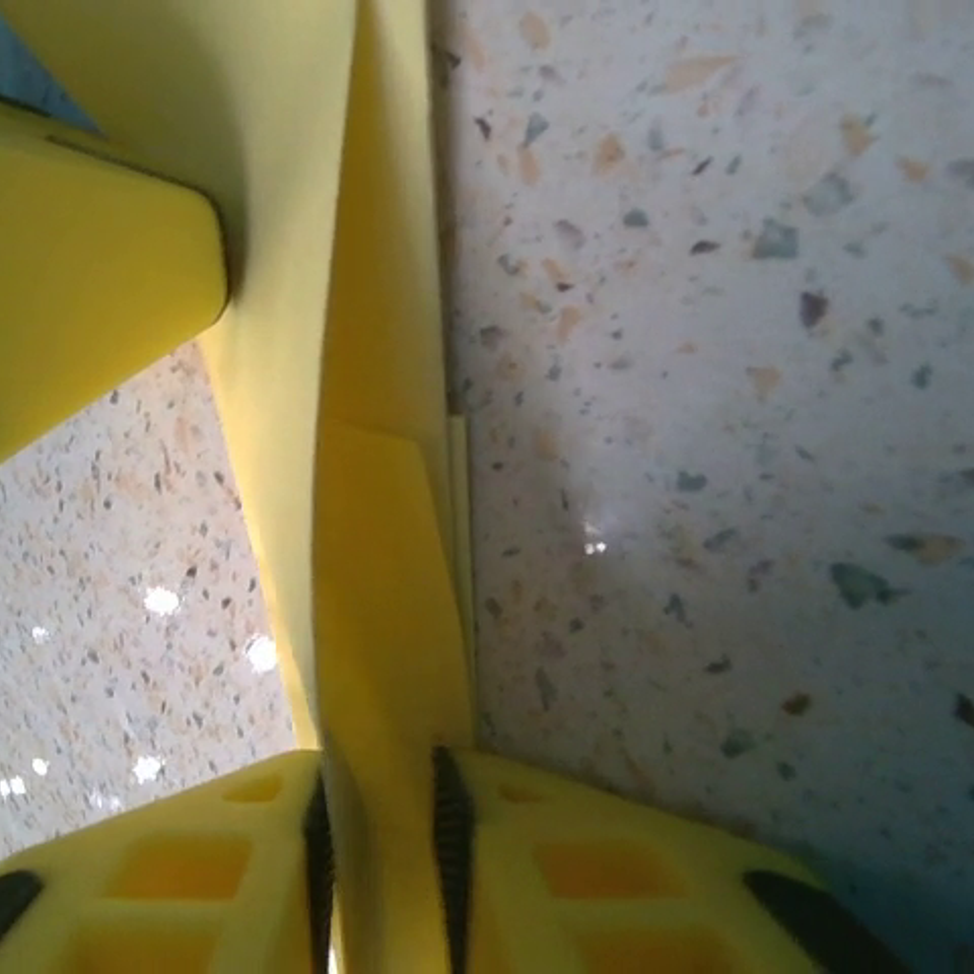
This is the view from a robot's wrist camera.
To point right at the yellow paper seen at <374, 508>, the image-frame shift for the gripper is up.
Measured from the camera, the yellow paper seen at <374, 508> is 8.6 centimetres away.
